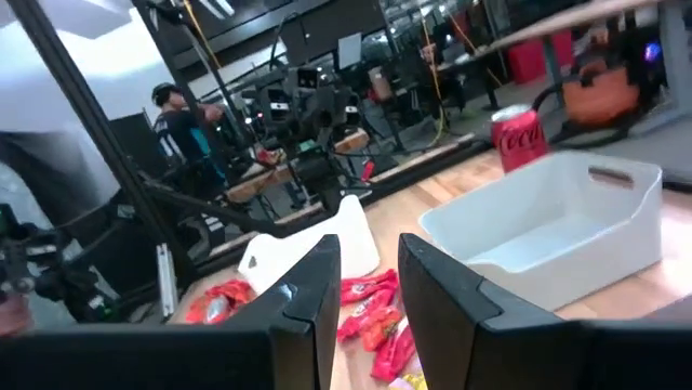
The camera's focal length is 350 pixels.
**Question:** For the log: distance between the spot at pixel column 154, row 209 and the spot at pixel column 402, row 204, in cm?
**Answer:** 50.6

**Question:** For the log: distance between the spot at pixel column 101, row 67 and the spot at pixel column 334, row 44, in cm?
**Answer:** 242.8

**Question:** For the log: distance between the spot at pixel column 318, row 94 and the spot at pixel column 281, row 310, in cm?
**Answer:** 51.9

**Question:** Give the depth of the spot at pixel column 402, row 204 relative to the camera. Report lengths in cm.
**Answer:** 68.7

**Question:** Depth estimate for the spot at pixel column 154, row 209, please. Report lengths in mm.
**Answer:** 721

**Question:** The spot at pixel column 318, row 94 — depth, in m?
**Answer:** 0.550

